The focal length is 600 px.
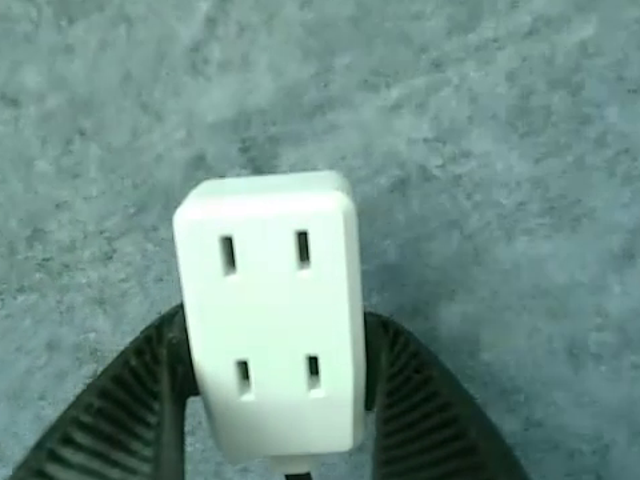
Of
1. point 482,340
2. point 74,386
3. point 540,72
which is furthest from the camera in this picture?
point 74,386

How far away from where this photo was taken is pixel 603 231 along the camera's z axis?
5.48 inches

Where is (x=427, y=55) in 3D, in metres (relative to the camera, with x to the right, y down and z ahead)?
(0.024, -0.042, 0.136)

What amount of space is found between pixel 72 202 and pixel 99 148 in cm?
1.8

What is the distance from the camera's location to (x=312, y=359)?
112 mm

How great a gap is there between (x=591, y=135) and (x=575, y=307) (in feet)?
0.134

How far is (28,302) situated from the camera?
0.179m

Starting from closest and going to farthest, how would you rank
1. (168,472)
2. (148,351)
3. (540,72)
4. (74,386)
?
1. (168,472)
2. (148,351)
3. (540,72)
4. (74,386)

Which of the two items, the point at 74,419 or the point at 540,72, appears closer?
the point at 74,419

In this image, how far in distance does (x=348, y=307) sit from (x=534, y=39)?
7.4 centimetres

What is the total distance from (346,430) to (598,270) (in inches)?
2.83

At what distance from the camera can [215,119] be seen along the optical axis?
0.494ft

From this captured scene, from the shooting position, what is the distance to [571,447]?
0.156 meters

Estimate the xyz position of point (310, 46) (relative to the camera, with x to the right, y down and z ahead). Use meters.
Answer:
(-0.002, -0.046, 0.141)

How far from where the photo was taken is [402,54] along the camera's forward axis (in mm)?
137

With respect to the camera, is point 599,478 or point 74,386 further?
point 74,386

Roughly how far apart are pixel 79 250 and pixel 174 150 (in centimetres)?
4.3

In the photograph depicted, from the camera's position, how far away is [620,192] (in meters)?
0.136

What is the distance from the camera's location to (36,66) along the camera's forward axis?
0.157 metres

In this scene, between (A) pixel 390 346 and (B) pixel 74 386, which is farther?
(B) pixel 74 386

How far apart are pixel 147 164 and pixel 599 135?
0.110 meters

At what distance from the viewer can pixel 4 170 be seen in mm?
168

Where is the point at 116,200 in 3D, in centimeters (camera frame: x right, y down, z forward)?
(-5.6, -1.1, 16.3)
